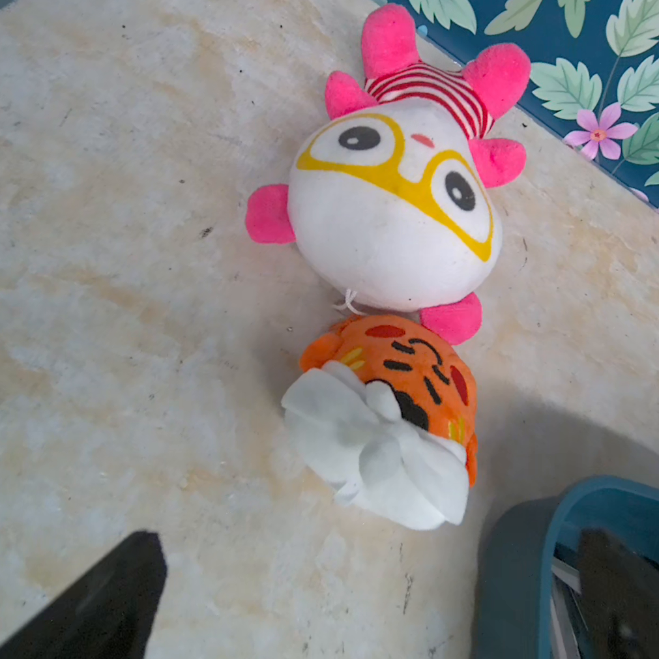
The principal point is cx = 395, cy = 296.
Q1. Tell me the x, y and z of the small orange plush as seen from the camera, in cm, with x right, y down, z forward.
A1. [0.7, 2.2, 20.9]

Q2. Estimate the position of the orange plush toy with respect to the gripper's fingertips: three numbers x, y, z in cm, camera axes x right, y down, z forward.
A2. [0.0, -1.1, 8.9]

